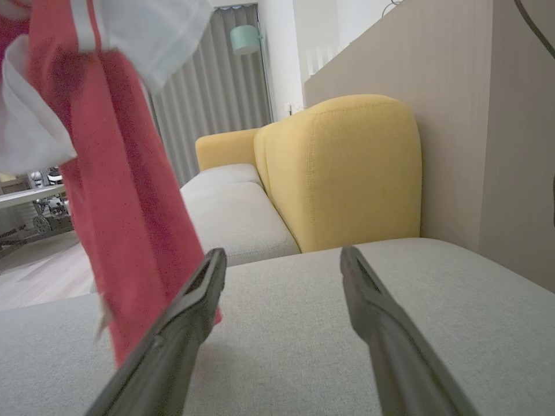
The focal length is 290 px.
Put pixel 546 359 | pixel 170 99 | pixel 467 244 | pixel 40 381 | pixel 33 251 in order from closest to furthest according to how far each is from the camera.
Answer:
pixel 546 359 → pixel 40 381 → pixel 467 244 → pixel 33 251 → pixel 170 99

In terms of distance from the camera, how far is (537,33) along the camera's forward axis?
0.485m

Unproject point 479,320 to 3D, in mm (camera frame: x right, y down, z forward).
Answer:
(239, 133, 322)

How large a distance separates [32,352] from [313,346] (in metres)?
0.380

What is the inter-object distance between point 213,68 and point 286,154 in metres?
3.251

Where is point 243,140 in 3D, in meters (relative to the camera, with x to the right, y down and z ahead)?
(-0.340, -0.671, 2.930)

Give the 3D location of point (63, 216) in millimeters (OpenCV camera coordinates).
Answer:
(-2044, 85, 2692)

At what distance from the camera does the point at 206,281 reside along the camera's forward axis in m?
0.088

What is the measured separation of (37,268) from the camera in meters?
1.790

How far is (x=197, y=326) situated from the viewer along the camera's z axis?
7.8 cm

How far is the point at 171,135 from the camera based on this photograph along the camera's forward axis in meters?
3.754

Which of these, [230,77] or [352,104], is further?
[230,77]

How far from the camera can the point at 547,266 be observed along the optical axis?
61.0 centimetres

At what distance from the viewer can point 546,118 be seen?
53.0cm

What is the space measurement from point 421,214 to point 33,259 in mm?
2488

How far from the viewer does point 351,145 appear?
65.6 cm

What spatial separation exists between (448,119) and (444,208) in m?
0.196

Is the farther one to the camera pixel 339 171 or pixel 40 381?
pixel 339 171

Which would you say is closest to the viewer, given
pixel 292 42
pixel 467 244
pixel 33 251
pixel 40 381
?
pixel 40 381

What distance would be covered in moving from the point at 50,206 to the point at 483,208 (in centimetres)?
343.4

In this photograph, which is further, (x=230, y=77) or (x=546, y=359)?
(x=230, y=77)

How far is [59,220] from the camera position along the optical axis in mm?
2648

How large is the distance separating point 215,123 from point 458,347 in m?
3.835
